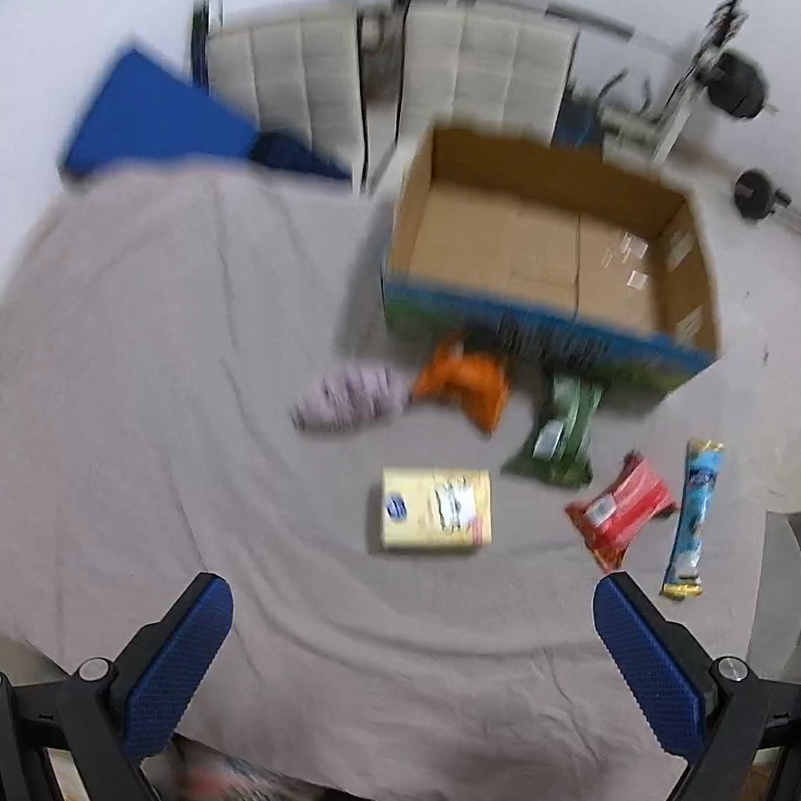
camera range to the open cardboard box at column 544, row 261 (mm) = 403
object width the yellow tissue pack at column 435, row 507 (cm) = 8.5
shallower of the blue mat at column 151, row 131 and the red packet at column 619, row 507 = red packet
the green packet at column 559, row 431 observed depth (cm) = 36.5
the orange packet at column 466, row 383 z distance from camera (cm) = 36.2
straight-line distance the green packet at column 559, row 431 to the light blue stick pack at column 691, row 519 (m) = 0.159
